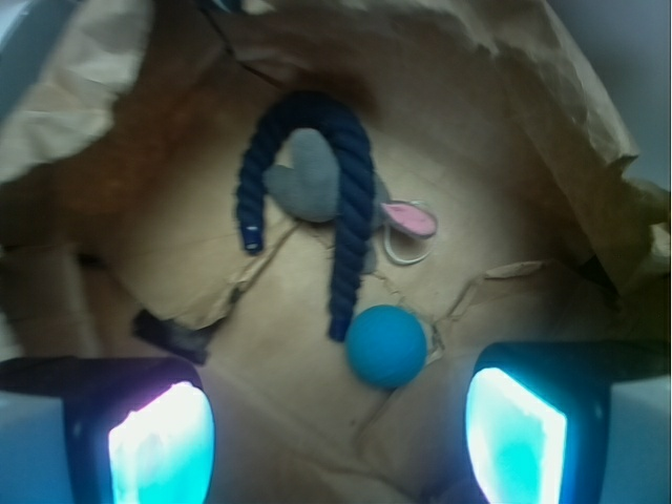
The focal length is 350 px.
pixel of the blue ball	(387, 344)
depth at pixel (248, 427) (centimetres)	19.9
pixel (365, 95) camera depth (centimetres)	19.3
